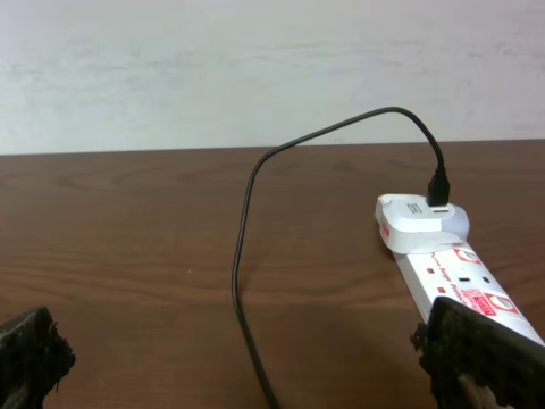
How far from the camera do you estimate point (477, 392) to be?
7.4cm

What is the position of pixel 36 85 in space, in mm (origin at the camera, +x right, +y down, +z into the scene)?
(-382, -193, 555)

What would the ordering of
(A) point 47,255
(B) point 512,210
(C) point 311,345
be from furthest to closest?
1. (B) point 512,210
2. (A) point 47,255
3. (C) point 311,345

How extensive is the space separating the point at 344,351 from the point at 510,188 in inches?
12.80

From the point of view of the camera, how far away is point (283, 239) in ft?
1.28

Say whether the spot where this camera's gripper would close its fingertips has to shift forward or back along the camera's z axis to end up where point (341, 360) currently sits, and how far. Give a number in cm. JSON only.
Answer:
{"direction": "forward", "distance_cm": 17.5}

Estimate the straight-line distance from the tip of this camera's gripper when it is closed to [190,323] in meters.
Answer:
0.22

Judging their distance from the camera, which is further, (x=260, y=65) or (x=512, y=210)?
(x=260, y=65)

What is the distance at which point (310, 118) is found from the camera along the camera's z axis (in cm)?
60.1

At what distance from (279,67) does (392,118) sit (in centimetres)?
19.7

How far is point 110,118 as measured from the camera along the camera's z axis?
1.934 ft

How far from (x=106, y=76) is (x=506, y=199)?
57.3cm

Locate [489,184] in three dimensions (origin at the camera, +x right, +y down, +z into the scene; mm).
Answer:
(262, -24, 475)

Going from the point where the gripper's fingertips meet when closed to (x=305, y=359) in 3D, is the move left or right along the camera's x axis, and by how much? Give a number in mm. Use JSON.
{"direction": "right", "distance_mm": 34}

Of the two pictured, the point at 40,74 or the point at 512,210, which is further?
the point at 40,74

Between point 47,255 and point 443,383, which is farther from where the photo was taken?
point 47,255

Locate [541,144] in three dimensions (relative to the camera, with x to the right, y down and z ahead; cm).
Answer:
(38.3, -8.6, 56.9)

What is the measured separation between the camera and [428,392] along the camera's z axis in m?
0.09

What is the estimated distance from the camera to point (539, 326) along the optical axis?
297 mm

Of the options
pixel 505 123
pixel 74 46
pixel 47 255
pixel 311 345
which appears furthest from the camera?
pixel 505 123

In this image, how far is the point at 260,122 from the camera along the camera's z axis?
0.60 m

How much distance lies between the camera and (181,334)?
286 mm

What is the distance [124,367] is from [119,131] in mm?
445

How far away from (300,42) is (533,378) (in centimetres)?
54.3

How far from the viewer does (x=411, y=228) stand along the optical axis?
338mm

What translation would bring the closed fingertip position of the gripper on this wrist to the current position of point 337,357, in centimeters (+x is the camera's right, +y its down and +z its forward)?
(5.7, 7.6, 17.8)

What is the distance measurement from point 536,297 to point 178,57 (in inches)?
20.25
